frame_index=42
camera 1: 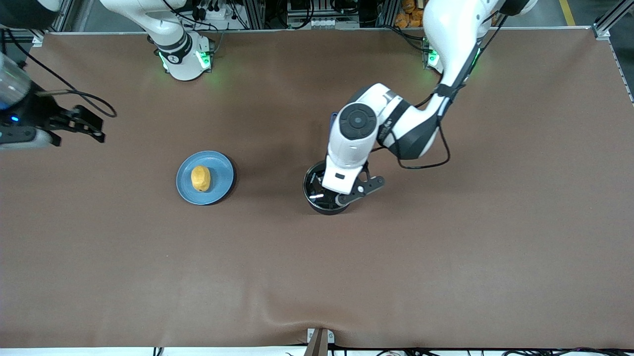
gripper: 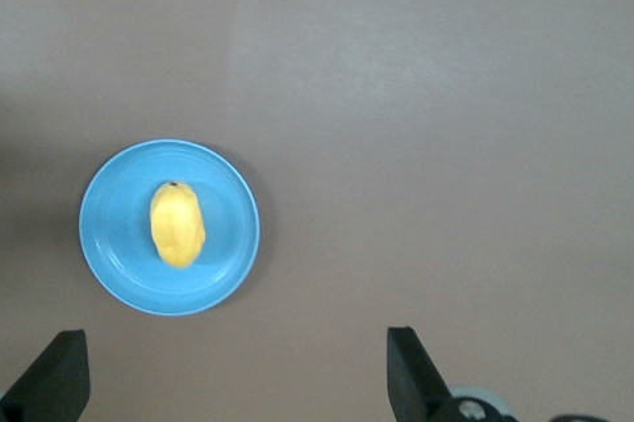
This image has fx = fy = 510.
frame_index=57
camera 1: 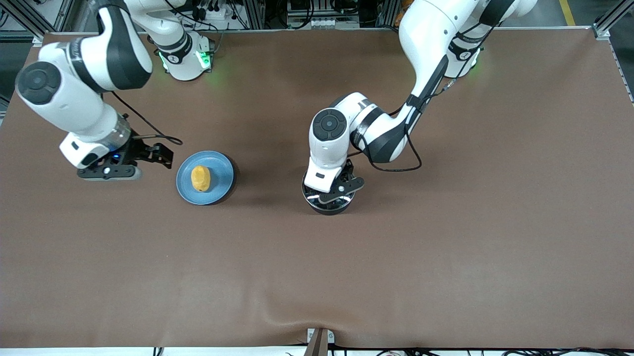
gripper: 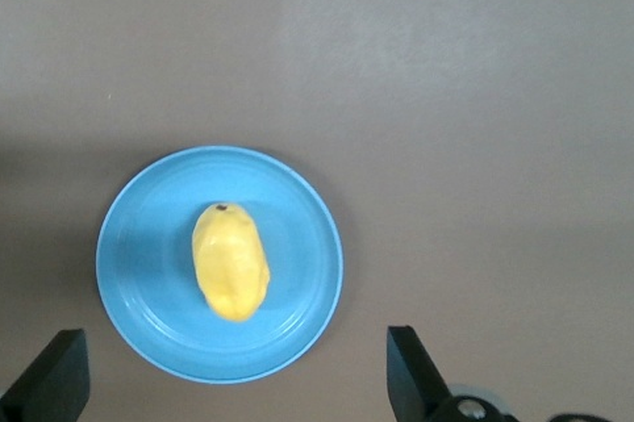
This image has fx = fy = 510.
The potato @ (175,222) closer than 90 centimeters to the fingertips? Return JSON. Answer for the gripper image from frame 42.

{"value": true}

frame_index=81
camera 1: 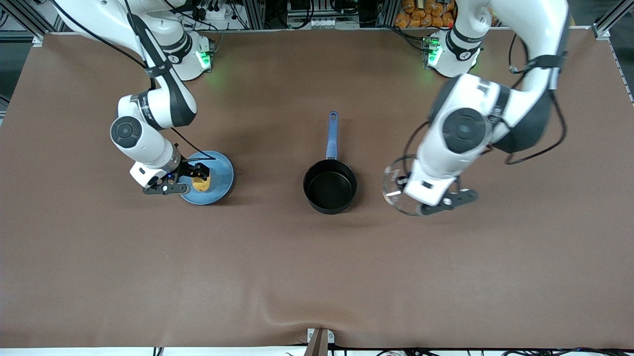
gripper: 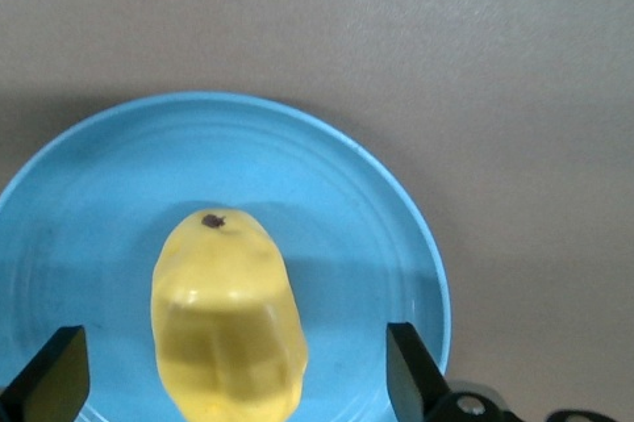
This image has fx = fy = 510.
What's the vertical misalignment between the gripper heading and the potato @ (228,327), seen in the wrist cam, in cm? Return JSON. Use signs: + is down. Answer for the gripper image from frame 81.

{"down_cm": -0.3}

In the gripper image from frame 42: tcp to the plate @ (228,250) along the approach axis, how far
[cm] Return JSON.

{"value_cm": 40.4}

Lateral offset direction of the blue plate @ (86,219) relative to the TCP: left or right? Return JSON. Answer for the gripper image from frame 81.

{"value": "left"}

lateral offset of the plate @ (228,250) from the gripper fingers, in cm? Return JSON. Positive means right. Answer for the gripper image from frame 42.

{"right_cm": -3.4}

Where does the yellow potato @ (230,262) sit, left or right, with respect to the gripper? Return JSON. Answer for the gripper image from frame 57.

{"value": "left"}

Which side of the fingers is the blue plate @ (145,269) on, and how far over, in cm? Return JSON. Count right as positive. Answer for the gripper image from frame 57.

{"right_cm": -9.1}

